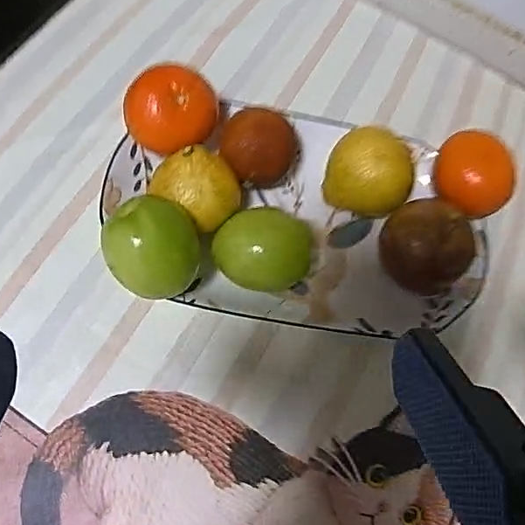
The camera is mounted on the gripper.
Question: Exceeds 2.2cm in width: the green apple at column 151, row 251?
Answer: yep

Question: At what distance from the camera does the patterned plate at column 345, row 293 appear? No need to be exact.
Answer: 35cm

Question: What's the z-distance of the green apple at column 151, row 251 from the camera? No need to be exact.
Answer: 29cm

